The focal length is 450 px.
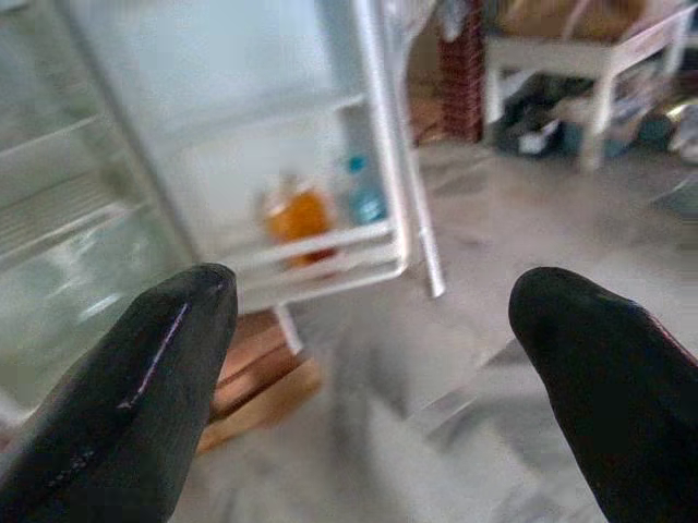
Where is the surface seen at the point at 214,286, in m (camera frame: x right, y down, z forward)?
(-0.026, 0.005, 0.086)

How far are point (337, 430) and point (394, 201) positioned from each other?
1.661 feet

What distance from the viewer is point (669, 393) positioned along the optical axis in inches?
2.37

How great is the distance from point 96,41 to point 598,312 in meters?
0.688

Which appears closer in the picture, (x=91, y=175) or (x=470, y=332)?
(x=91, y=175)

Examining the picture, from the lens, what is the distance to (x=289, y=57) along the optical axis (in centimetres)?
68.0

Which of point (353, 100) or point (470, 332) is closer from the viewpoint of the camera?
point (353, 100)

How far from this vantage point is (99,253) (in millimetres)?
883

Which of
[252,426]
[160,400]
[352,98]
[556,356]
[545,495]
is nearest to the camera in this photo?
[160,400]

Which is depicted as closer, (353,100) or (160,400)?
(160,400)

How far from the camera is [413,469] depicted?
861 mm

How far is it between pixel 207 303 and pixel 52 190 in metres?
0.909

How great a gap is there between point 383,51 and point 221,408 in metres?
0.760

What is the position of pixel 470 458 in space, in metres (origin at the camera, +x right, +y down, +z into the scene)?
(0.231, 0.376, 0.855)

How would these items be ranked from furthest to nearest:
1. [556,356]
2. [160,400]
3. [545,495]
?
[545,495], [556,356], [160,400]

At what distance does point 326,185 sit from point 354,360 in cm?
45.8

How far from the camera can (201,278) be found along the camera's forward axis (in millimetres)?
86

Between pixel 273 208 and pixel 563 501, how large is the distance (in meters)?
0.718

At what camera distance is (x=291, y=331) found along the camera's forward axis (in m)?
1.018

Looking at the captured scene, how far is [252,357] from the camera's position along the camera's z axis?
94.8 centimetres

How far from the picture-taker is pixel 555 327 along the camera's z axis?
0.279 feet

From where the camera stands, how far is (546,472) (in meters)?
0.810

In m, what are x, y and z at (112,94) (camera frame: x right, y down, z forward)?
(-0.322, -0.229, 0.603)
